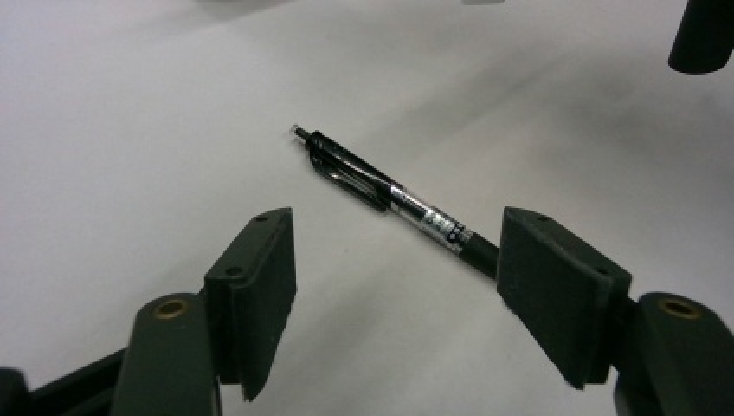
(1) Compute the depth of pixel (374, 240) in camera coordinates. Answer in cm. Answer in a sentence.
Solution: In this image, the depth of pixel (374, 240) is roughly 16.3cm.
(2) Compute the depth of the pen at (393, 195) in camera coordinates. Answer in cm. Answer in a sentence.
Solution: In this image, the depth of the pen at (393, 195) is roughly 16.5cm.
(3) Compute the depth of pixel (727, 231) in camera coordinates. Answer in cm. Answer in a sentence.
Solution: In this image, the depth of pixel (727, 231) is roughly 19.3cm.
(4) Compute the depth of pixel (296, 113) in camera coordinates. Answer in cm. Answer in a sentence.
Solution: In this image, the depth of pixel (296, 113) is roughly 19.7cm.
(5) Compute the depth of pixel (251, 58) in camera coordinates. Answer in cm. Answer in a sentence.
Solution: In this image, the depth of pixel (251, 58) is roughly 21.7cm.
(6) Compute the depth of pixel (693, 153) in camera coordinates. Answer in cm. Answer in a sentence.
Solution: In this image, the depth of pixel (693, 153) is roughly 22.3cm.
